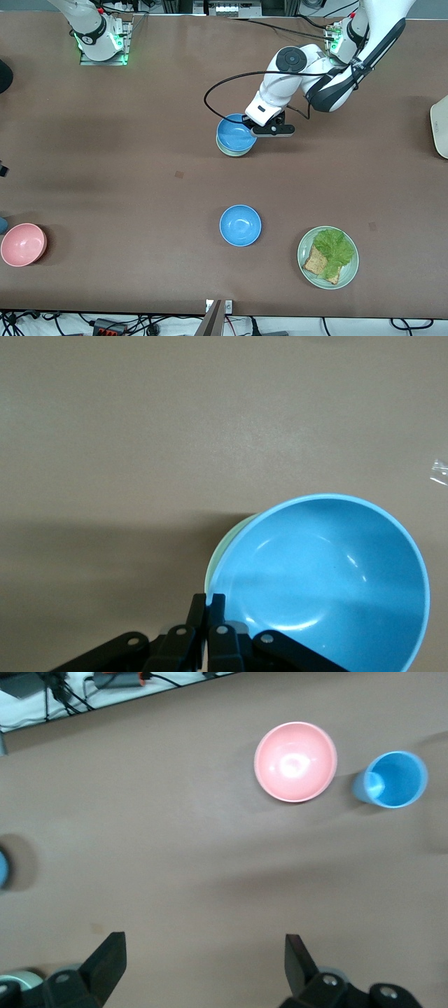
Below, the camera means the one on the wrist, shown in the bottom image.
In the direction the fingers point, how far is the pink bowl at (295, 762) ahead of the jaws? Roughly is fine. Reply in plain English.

The forward distance from the fingertips along the approach axis to the pink bowl at (295, 762) is 363 millimeters.

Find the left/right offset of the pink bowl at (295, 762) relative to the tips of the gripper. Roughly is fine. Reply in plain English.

The TCP must translate sideways to align with the pink bowl at (295, 762), by 144 millimeters right.

